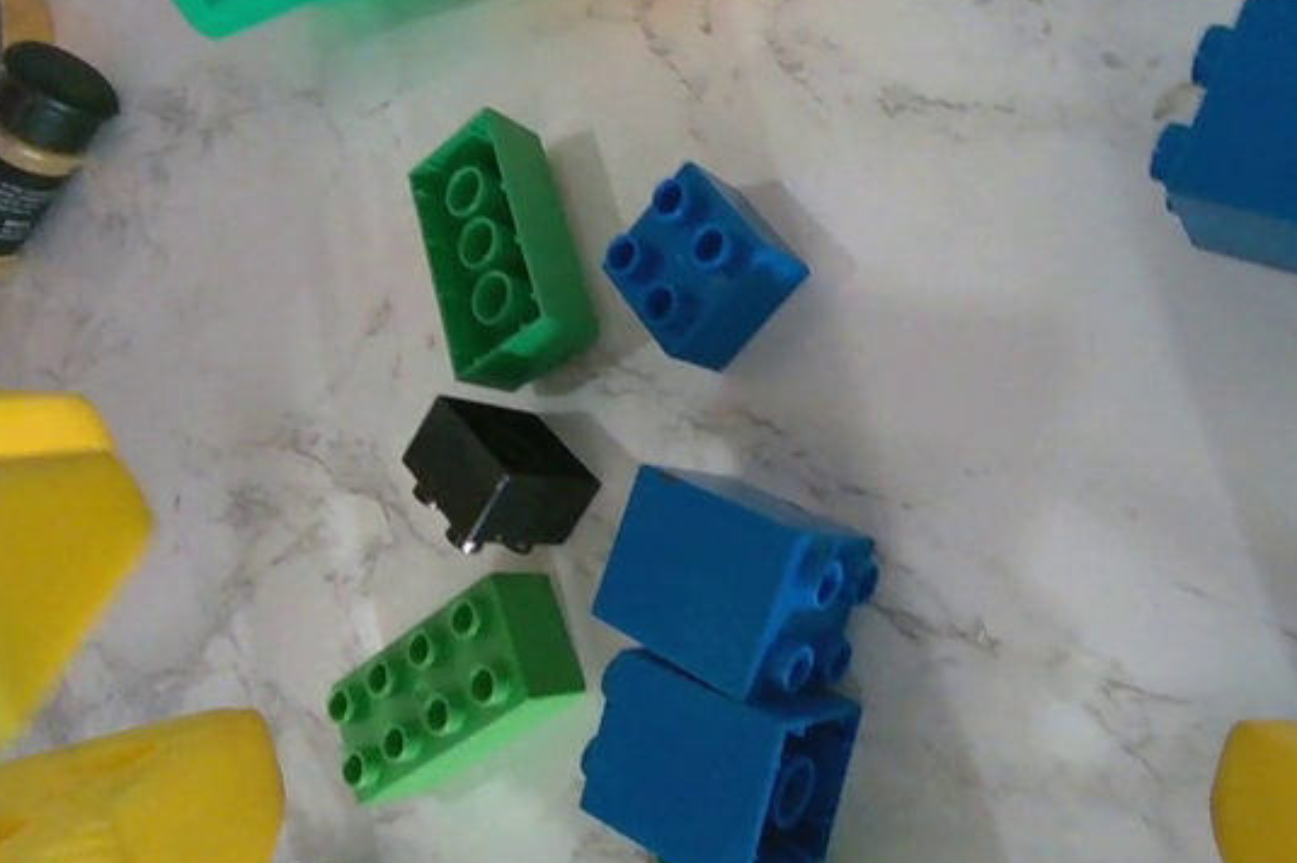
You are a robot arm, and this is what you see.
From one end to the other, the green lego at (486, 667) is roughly 64mm.
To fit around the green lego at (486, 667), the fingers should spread 33mm.
